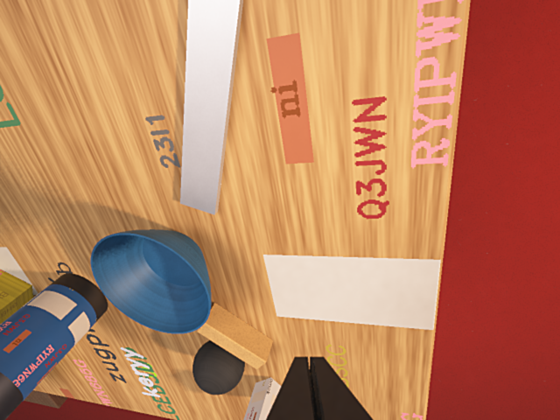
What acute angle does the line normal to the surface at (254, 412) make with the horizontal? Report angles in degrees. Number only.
0

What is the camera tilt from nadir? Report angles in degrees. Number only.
33

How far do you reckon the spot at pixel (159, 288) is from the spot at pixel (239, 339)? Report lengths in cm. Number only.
7

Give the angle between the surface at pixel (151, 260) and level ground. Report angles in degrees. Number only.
1

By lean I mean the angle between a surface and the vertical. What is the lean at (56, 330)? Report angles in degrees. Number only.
0

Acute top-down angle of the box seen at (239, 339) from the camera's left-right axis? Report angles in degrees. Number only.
32

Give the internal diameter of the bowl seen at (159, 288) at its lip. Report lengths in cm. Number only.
8

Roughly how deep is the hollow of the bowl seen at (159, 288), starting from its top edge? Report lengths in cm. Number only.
3

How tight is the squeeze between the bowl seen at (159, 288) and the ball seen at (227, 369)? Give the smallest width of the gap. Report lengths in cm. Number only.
4

